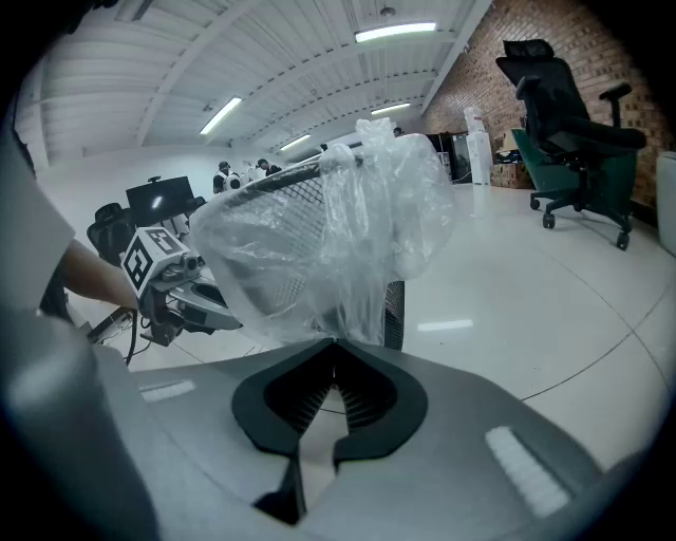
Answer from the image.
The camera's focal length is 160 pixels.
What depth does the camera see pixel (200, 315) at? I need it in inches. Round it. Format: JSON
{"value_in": 6}
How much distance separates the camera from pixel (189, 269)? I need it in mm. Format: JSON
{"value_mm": 187}
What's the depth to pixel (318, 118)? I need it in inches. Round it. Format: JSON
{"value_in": 153}
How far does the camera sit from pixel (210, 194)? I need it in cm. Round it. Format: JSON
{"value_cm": 302}
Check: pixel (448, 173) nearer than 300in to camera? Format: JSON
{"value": true}
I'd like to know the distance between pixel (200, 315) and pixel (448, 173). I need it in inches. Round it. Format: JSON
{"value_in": 177}
